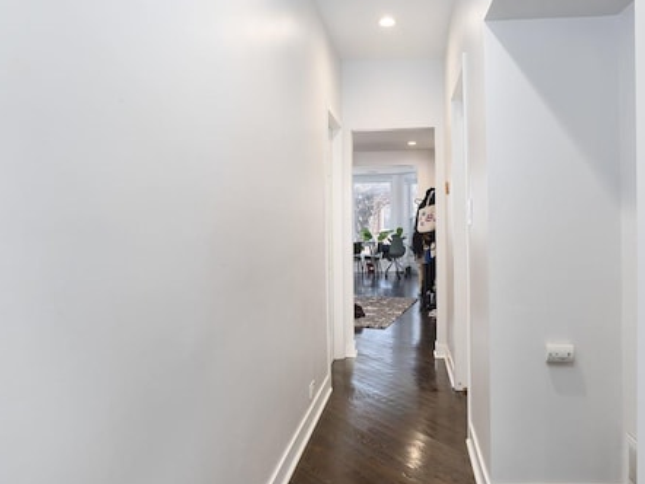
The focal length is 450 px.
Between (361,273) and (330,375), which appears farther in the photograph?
(361,273)

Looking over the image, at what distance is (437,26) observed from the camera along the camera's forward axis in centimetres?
349

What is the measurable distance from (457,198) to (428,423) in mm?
1546

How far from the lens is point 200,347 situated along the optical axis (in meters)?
1.38

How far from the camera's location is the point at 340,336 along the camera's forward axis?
164 inches

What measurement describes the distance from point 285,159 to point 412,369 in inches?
92.0

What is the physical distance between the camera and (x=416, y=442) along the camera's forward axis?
256 centimetres

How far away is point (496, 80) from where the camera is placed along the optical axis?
6.12 feet

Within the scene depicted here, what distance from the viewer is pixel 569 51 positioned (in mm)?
1820

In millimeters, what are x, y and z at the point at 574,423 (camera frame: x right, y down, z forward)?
(1087, 782, 1883)

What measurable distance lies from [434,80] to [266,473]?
11.5 ft

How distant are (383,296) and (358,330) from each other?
2370mm

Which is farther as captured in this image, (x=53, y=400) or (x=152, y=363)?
(x=152, y=363)

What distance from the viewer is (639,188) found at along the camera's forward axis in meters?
0.67

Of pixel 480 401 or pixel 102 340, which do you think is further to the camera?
pixel 480 401

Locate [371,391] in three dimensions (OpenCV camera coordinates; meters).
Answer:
(0.37, 1.11, 3.37)

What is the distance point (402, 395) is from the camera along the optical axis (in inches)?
128

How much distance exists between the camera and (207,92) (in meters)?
1.44

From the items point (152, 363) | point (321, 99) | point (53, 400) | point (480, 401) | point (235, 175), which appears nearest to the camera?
point (53, 400)

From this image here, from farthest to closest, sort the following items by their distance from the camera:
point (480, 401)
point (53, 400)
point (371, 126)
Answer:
point (371, 126) → point (480, 401) → point (53, 400)

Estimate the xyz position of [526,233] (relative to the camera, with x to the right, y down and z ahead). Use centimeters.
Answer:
(88, -3, 188)

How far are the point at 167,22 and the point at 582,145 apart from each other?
1.64m

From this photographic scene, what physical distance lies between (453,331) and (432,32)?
2.46 m
